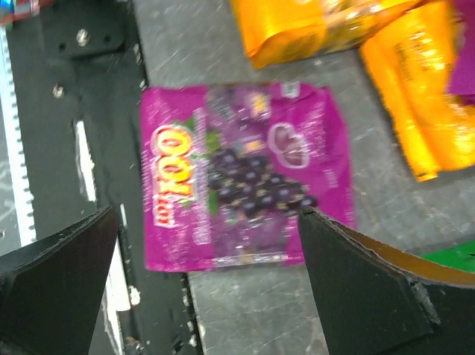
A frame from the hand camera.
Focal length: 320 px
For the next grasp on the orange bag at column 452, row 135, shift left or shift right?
The answer is right.

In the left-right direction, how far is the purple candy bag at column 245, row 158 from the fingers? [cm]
That's 2.6 cm right.

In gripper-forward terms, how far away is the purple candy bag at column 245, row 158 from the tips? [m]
Close to 0.072 m.

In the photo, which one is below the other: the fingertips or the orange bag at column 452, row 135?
In the photo, the fingertips are below the orange bag at column 452, row 135.

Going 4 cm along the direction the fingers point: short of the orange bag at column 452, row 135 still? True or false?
True

